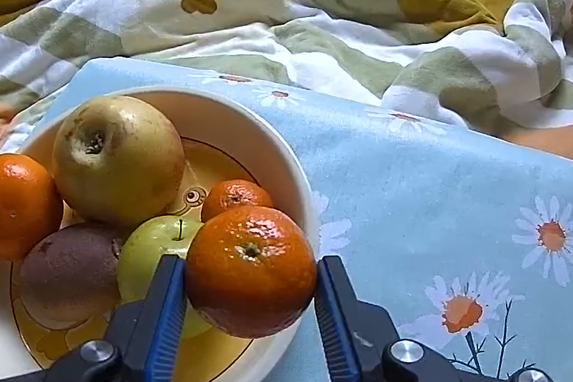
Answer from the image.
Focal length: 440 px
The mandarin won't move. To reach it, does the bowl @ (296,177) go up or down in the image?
Down.
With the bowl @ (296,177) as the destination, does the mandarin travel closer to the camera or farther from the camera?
Farther.
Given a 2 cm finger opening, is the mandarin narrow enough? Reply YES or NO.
NO.
